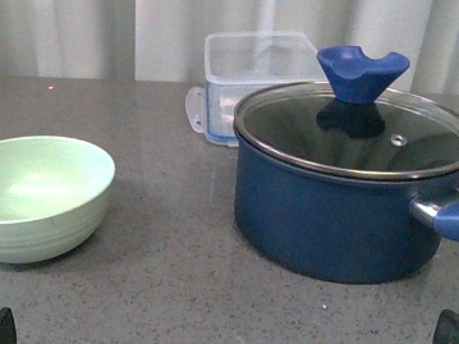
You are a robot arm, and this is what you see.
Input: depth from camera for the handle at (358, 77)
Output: 323 millimetres
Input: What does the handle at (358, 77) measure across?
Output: 46 millimetres
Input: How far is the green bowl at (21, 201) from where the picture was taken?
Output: 419 millimetres
